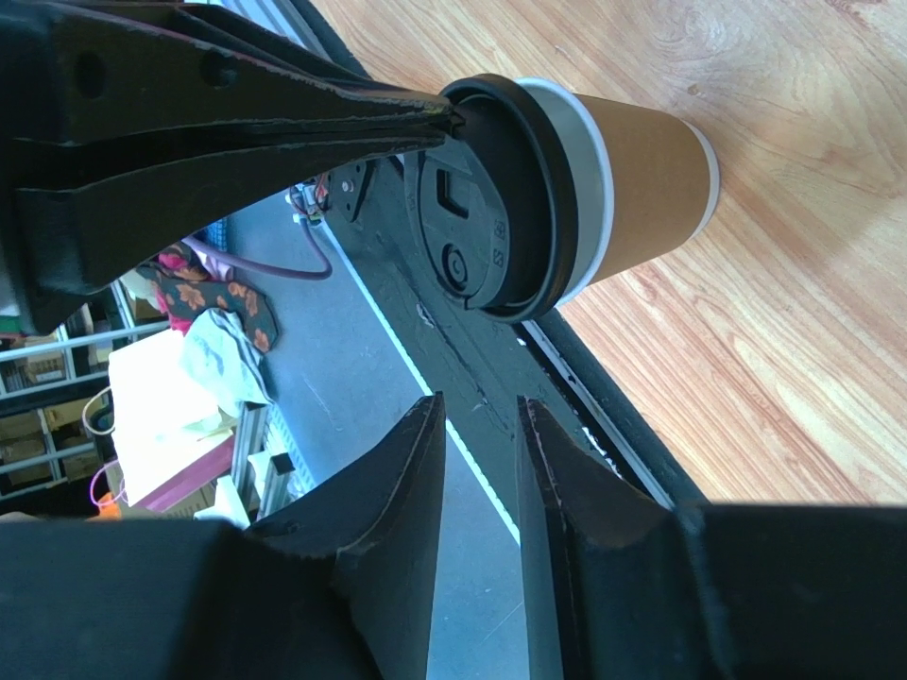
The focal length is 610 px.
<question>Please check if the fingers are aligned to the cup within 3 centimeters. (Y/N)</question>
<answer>N</answer>
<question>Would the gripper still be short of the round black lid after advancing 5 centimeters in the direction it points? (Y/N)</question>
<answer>Y</answer>
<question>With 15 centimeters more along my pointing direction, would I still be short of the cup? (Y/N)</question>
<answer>N</answer>
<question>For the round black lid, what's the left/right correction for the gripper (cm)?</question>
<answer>0.3 centimeters right</answer>
